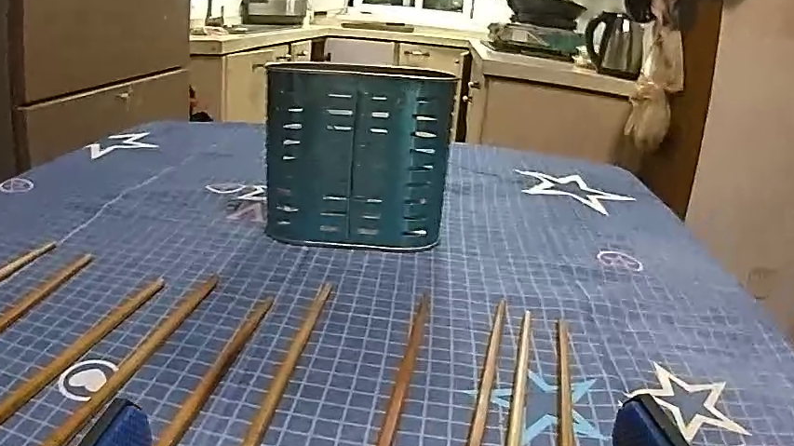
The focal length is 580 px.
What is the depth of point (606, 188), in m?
0.699
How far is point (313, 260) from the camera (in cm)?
43.7
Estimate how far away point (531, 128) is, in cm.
164.0
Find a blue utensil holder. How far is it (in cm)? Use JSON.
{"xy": [356, 139], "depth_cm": 43.5}
